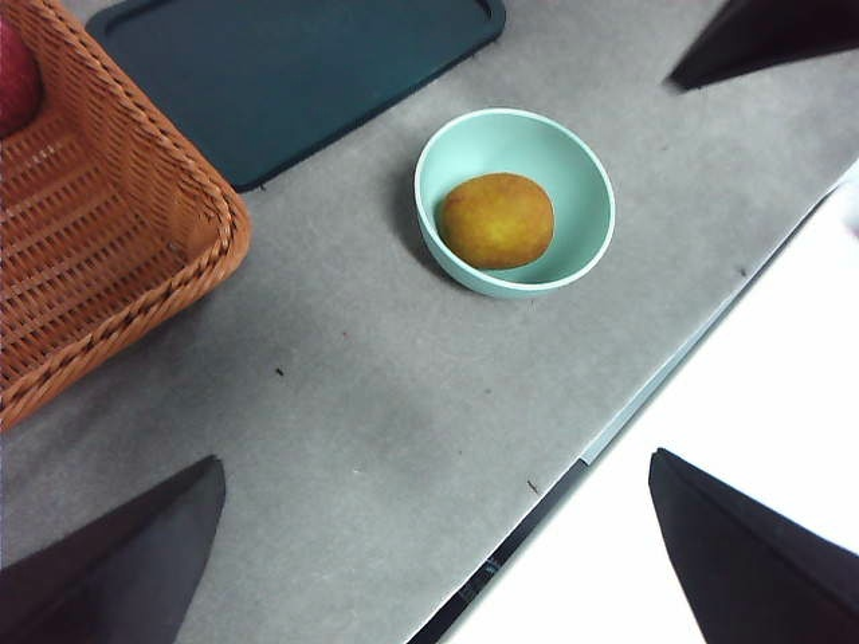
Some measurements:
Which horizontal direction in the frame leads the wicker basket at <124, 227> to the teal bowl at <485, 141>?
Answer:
right
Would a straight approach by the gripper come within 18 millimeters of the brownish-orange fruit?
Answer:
No.
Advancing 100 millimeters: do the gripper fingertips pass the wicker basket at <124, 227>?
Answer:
No.
